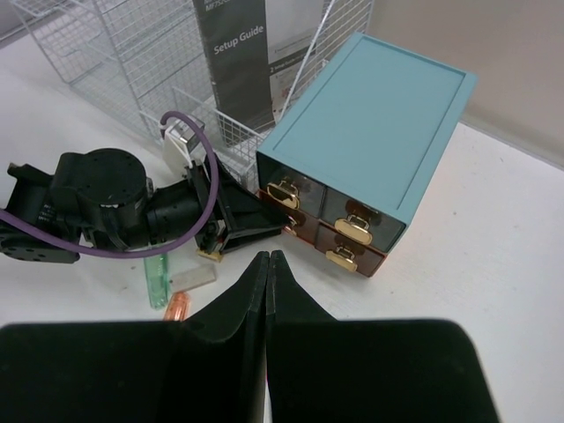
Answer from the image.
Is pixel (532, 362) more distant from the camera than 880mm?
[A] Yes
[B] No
B
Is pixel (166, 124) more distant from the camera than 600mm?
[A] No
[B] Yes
A
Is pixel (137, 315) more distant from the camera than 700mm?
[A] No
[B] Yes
A
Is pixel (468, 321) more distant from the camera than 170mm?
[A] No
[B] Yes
B
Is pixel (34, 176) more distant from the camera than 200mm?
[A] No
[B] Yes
B
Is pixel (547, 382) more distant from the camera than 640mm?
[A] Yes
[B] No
B
